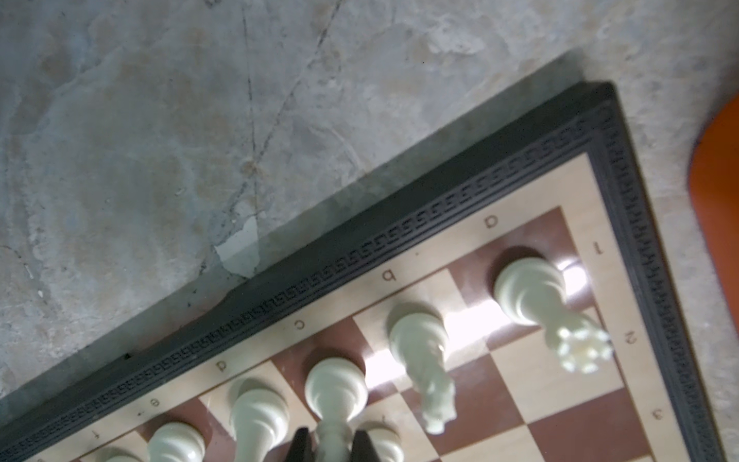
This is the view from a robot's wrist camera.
Question: Report the point-to-point distance between the surface at <617, 423> and the surface at <321, 85>.
Options: 28 mm | 62 mm | 136 mm
Answer: 136 mm

Question: How distant is the surface at <80, 15> from the board at <551, 410>?
Options: 177 mm | 97 mm
Answer: 177 mm

Question: Work out how much farther the board at <551, 410> lies from the camera than the surface at <80, 15> does.
Options: 18 mm | 31 mm | 11 mm
Answer: 31 mm

Question: Pick the nearer of the surface at <617, 423> and the surface at <321, 85>.
Options: the surface at <321, 85> | the surface at <617, 423>
Answer: the surface at <321, 85>

Question: What's the distance to the surface at <55, 311> from the camera position?
Options: 115 mm | 67 mm
Answer: 115 mm

Question: Looking at this photo, would you say the surface at <144, 108> is nearer to the camera than the surface at <585, 442>?
Options: No | Yes
Answer: Yes

